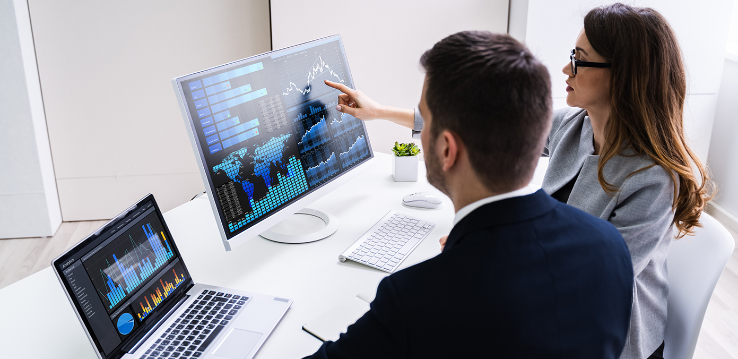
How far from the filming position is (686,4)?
97.5 inches

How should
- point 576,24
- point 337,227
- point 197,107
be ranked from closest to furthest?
point 197,107, point 337,227, point 576,24

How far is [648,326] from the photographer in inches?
46.1

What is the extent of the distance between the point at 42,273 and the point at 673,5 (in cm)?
276

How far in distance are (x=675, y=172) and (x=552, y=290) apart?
629 mm

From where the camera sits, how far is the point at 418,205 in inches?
61.3

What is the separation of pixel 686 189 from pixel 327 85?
35.7 inches

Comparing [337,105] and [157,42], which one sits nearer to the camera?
[337,105]

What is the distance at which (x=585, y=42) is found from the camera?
1261 mm

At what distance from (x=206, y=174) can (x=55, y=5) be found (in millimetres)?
2189

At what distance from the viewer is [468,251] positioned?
0.69m

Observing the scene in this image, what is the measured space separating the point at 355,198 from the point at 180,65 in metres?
1.74

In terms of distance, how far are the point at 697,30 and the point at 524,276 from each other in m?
2.49

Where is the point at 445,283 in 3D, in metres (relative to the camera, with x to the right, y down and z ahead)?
(0.10, 0.14, 0.67)

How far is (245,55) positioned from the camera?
2929 mm

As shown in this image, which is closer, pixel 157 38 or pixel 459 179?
pixel 459 179

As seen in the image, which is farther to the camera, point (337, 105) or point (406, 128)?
point (406, 128)

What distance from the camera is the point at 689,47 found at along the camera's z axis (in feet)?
8.49

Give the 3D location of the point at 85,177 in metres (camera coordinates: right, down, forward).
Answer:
(-1.63, -0.01, 3.00)

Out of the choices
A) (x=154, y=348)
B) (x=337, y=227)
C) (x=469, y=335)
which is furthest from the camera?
(x=337, y=227)

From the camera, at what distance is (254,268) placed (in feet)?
4.02

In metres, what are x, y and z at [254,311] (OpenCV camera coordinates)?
(-0.23, 0.27, 1.05)

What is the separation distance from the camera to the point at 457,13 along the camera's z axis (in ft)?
8.57
